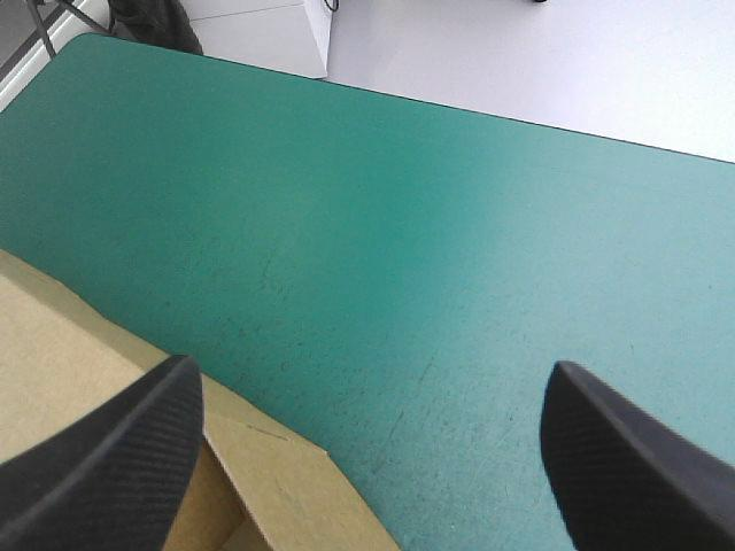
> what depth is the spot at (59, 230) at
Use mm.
663
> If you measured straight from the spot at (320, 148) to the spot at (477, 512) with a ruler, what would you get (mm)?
407
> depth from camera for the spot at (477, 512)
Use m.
0.432
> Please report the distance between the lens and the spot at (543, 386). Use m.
0.471
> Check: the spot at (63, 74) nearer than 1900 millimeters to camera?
yes
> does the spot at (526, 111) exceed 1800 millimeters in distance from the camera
no
